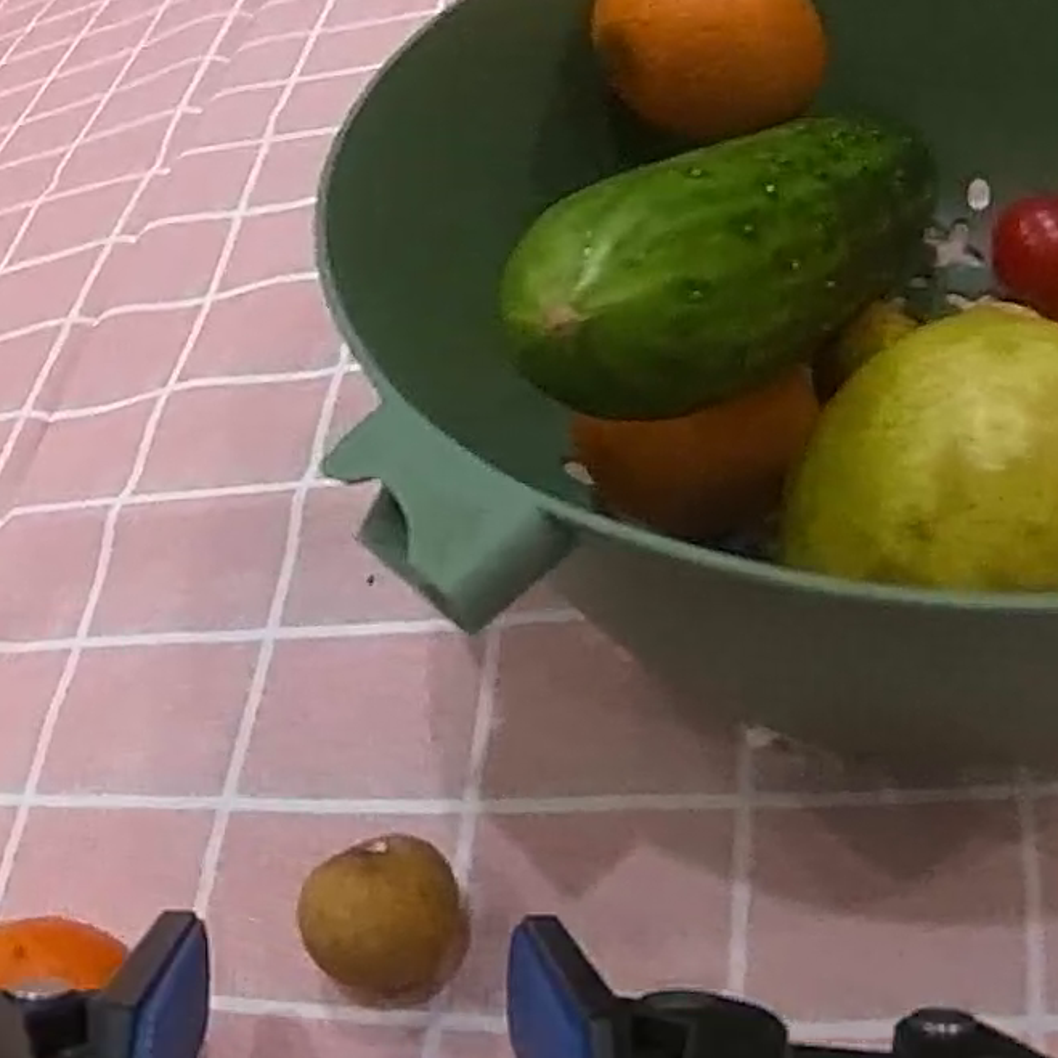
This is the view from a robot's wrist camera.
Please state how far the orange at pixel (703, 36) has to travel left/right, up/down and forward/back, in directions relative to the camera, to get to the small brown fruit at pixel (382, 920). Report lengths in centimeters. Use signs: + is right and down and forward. [-5.9, +15.2, -1.4]
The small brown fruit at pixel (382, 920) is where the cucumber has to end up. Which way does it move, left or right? left
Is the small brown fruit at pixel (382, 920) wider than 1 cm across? Yes.
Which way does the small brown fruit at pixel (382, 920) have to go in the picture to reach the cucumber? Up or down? up
